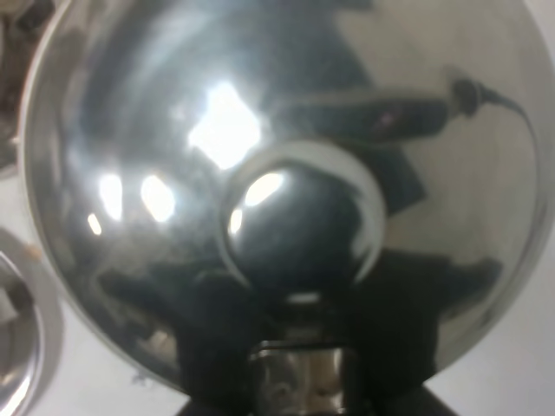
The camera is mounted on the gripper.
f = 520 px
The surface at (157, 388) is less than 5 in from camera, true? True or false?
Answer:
False.
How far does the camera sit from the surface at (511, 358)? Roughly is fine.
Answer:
It's 25 cm away.
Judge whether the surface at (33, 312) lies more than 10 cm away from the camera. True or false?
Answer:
True.
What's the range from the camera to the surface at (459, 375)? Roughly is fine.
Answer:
The depth is 25 cm.
